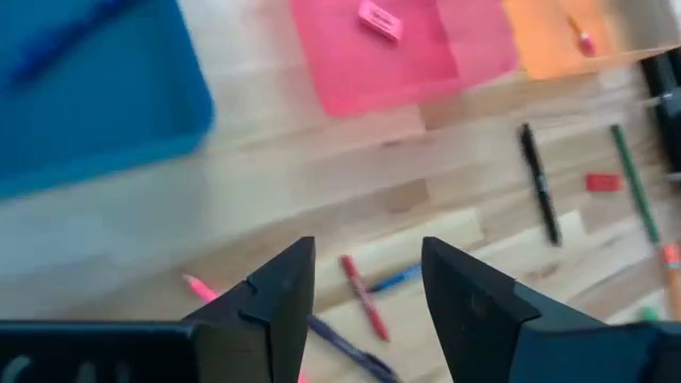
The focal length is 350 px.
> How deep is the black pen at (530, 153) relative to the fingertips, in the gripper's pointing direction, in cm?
29 centimetres from the fingertips.
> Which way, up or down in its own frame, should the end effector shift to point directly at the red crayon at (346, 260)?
To aim directly at the red crayon at (346, 260), the end effector must shift, in its own frame, down.
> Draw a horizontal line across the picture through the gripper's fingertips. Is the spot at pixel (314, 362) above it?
No.
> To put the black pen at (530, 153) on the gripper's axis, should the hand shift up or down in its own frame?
To aim directly at the black pen at (530, 153), the end effector must shift, in its own frame, down.
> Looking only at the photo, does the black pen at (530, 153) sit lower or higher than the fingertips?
The black pen at (530, 153) is higher in the photo.
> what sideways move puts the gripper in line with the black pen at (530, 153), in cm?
Roughly 21 centimetres right for the black pen at (530, 153).
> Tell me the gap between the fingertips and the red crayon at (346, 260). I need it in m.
Something like 0.21 metres.
